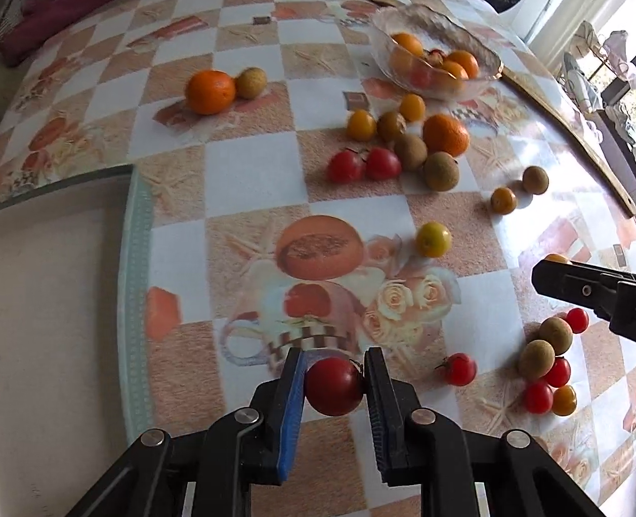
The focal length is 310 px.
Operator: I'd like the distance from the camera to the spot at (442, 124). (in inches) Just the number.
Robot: 7.7
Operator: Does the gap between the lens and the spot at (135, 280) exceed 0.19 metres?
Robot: no
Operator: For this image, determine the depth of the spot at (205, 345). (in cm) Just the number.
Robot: 16.1
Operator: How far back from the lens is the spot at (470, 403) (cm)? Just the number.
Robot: 15.9
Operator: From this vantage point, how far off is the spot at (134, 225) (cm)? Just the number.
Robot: 15.1
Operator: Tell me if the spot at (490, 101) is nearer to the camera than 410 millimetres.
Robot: yes
